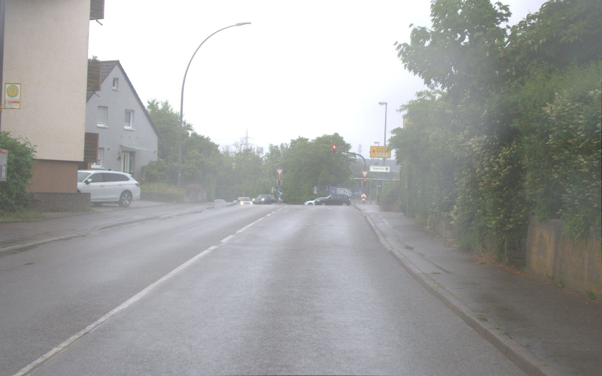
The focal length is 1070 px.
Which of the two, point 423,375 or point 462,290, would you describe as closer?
point 423,375

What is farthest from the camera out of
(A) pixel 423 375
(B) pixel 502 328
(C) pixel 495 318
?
(C) pixel 495 318

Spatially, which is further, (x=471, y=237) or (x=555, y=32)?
(x=471, y=237)

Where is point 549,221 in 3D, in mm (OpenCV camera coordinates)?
(3507, 512, 15029)

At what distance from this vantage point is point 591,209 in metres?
13.2

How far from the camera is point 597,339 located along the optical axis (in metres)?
9.64

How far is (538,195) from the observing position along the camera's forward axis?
15452 millimetres

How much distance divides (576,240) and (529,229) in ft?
11.2

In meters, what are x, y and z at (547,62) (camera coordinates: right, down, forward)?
(3.92, -1.90, 16.92)

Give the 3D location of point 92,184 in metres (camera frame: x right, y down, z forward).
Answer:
(-8.20, 0.00, 42.57)

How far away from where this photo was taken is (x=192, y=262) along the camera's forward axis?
18.5m

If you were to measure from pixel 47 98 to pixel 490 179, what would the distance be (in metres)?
21.5

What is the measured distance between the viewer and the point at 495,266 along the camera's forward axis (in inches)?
690

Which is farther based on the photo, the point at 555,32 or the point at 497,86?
the point at 497,86

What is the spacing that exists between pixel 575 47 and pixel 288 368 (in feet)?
33.1

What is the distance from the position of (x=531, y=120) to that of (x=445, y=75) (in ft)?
10.0

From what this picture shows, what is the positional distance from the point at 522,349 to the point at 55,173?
3096cm

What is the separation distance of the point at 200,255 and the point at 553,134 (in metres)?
7.98

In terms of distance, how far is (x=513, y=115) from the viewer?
17.4 meters

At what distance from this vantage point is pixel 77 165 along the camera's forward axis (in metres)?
38.9

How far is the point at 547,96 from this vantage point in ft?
47.8

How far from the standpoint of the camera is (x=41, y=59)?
37.3m

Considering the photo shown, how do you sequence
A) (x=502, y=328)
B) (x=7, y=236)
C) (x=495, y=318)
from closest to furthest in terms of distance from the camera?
(x=502, y=328) < (x=495, y=318) < (x=7, y=236)
